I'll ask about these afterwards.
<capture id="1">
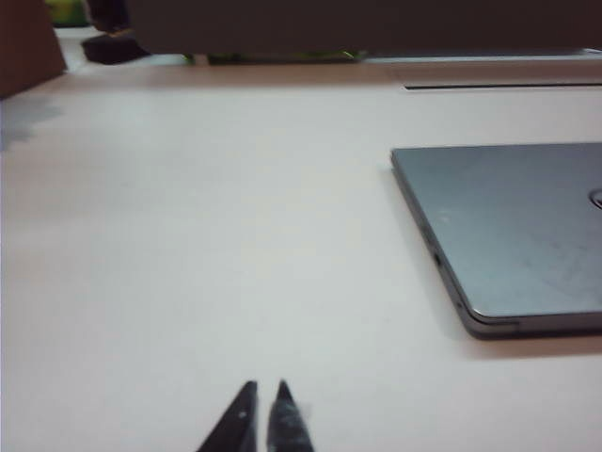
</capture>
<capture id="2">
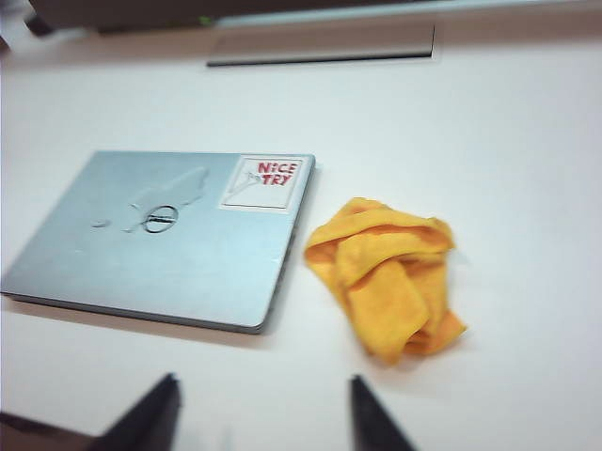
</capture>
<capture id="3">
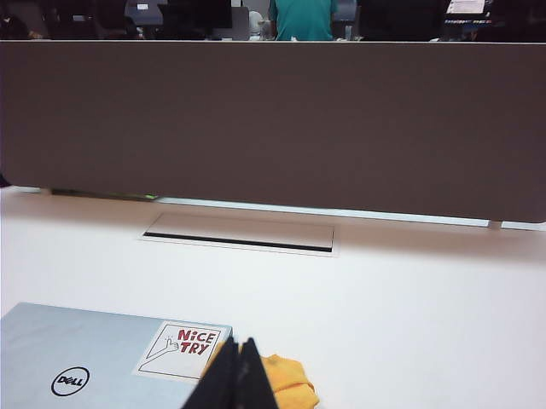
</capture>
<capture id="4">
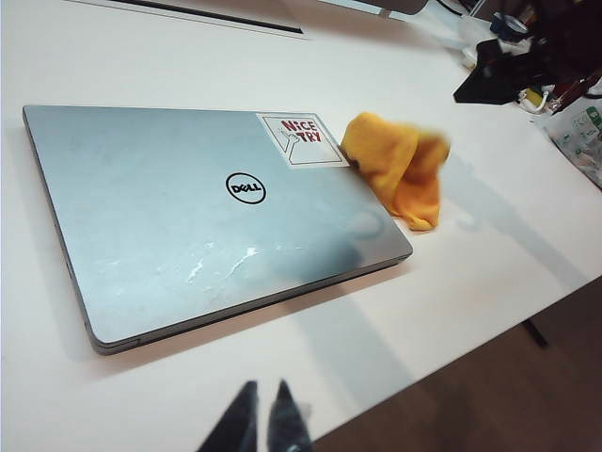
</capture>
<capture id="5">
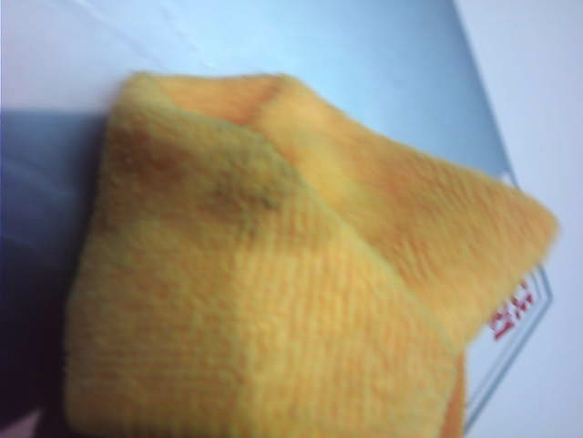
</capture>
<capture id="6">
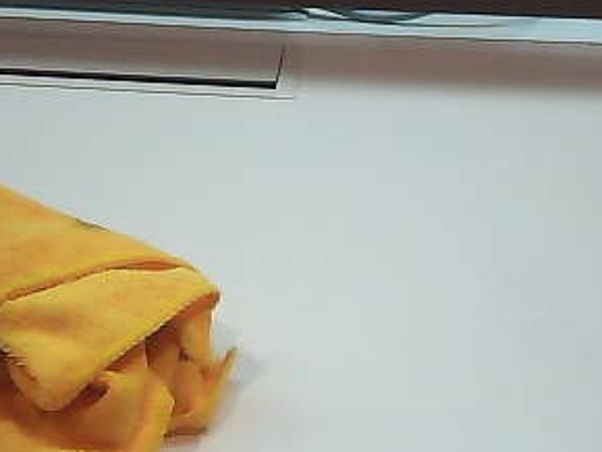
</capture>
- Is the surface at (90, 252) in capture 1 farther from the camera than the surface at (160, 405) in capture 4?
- yes
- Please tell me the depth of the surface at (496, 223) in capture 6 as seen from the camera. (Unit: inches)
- 19.2 inches
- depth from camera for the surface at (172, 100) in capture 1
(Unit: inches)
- 23.7 inches
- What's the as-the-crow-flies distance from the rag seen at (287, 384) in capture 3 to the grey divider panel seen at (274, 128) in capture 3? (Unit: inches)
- 18.6 inches
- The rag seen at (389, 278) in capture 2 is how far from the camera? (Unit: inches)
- 14.8 inches
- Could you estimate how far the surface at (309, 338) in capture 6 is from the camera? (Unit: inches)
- 15.2 inches
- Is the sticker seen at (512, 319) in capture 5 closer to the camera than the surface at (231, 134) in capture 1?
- yes
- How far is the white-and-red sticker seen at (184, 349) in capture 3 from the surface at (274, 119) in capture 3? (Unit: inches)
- 17.2 inches
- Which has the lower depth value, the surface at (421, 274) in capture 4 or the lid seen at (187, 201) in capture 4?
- the lid seen at (187, 201) in capture 4
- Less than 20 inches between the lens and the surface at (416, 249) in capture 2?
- yes
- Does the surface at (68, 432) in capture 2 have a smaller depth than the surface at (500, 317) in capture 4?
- yes
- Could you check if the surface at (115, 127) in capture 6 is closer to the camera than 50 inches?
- yes
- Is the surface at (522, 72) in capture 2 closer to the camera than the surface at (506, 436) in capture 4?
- yes
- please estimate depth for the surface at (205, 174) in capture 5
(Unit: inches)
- 3.3 inches
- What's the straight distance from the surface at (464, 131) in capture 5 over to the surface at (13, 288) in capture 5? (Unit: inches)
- 6.5 inches
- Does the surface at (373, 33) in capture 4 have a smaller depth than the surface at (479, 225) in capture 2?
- no
